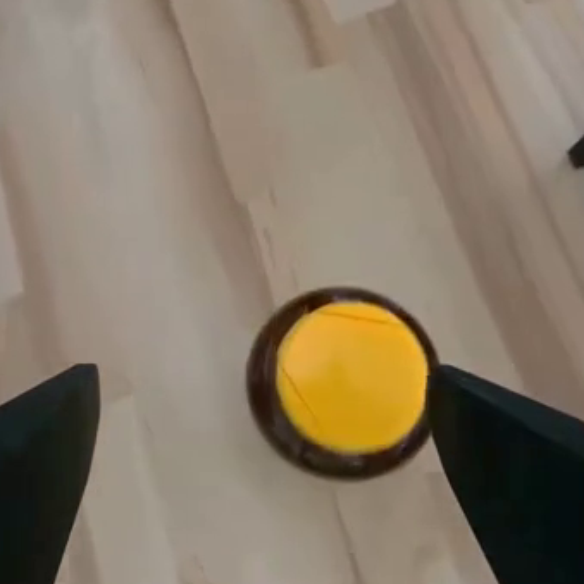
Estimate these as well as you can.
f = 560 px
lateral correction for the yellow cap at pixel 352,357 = right
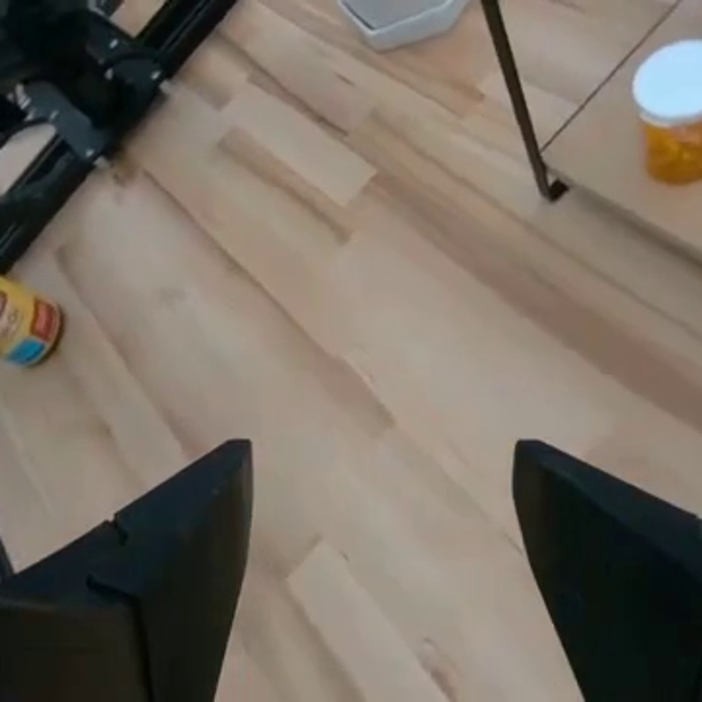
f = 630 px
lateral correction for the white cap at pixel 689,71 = right
